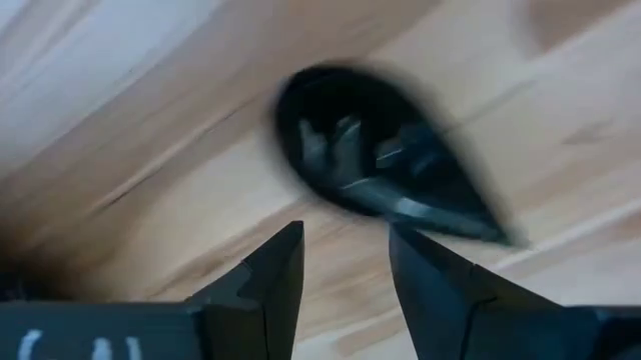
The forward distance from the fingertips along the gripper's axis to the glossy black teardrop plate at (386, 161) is 0.7 inches.
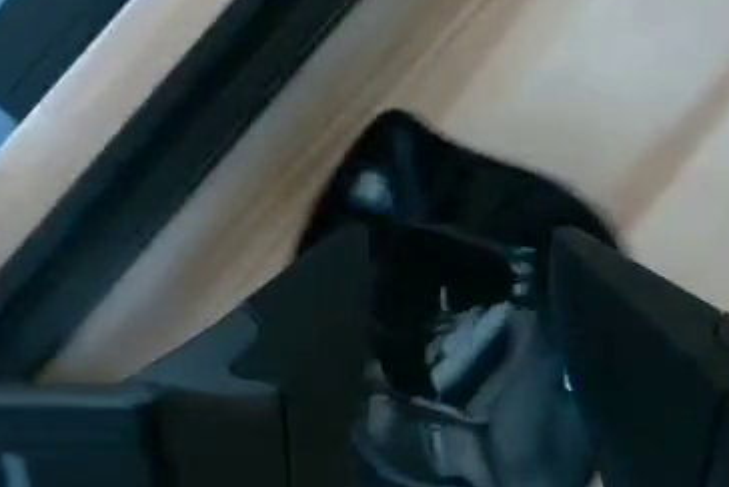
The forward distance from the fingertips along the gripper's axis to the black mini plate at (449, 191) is 2.0 inches.
